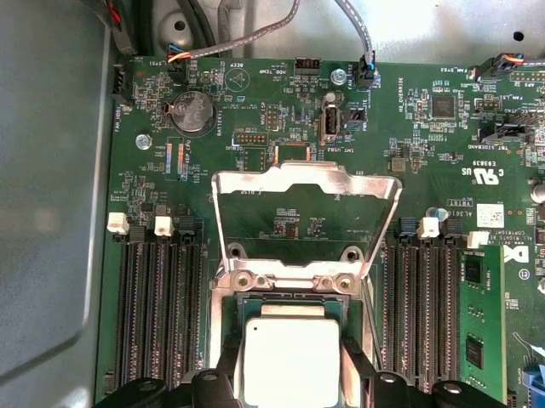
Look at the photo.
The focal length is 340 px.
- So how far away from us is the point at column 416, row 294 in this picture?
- 155 mm
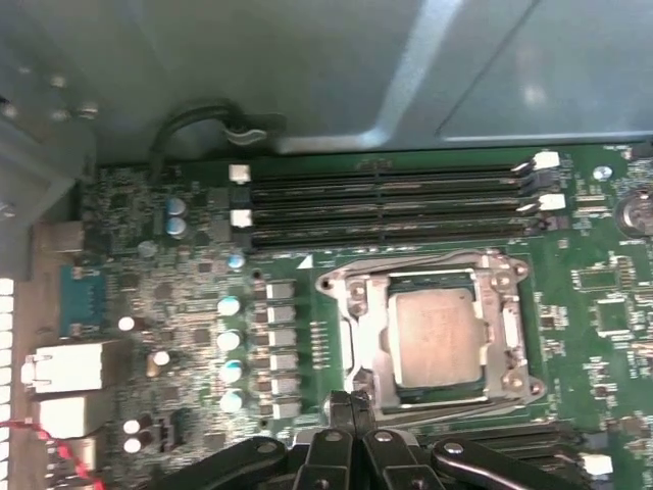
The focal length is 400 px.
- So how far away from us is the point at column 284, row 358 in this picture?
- 176 mm
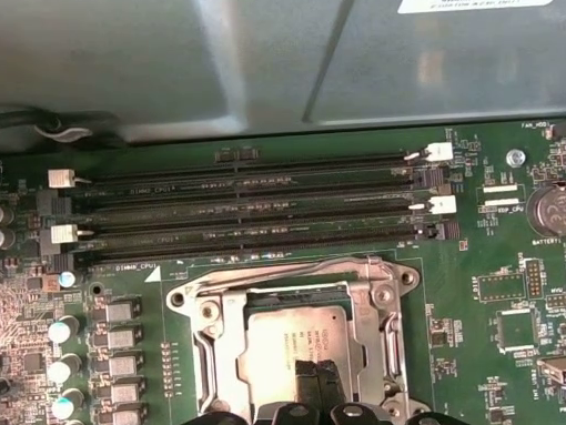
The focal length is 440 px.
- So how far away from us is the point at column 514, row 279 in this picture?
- 184 mm
